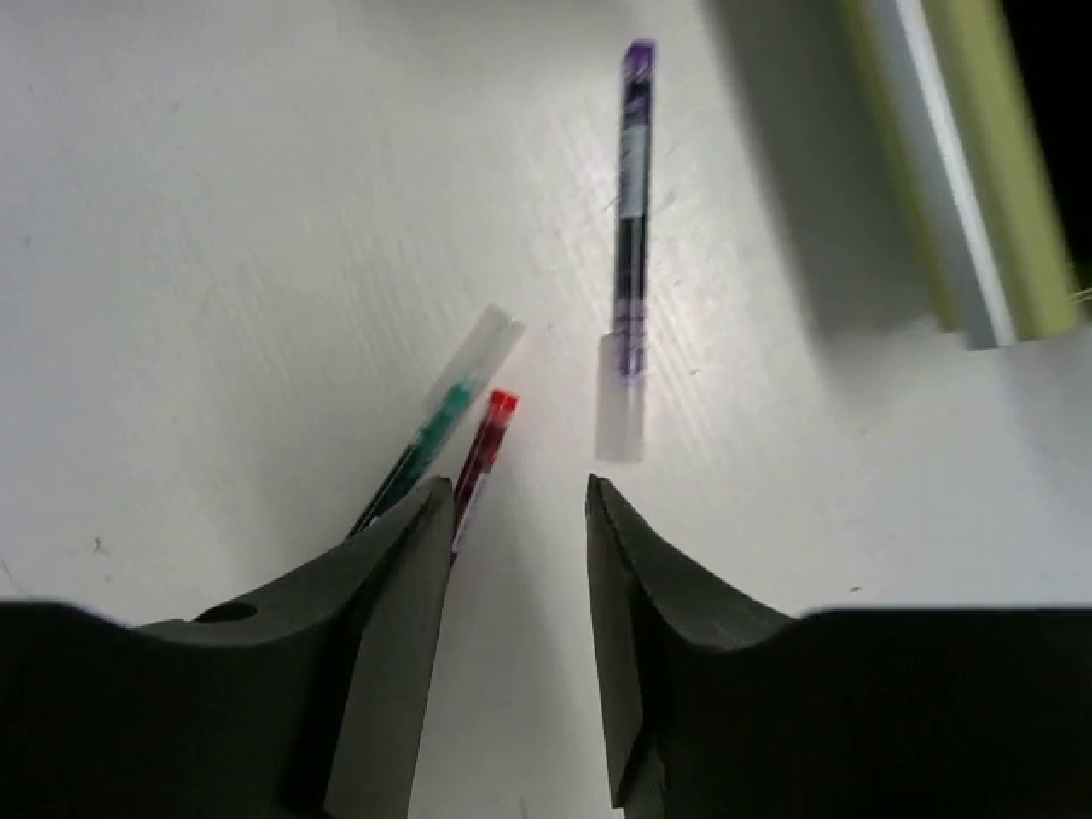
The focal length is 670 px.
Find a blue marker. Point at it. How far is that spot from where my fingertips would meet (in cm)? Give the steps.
Where the fingertips would meet: pixel (518, 494), depth: about 14.9 cm
Blue marker: pixel (635, 162), depth: about 22.7 cm
Ahead = object depth - fingertip depth = 22.7 - 14.9 = 7.8 cm
Right of the fingertips: about 3.7 cm
Down from the fingertips: about -10.4 cm
Distance = sqrt(ahead^2 + right^2 + down^2) = sqrt(7.8^2 + 3.7^2 + (-10.4)^2) = 13.5 cm
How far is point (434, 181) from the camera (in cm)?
23.0
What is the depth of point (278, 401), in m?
0.23
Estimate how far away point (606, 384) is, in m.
0.24
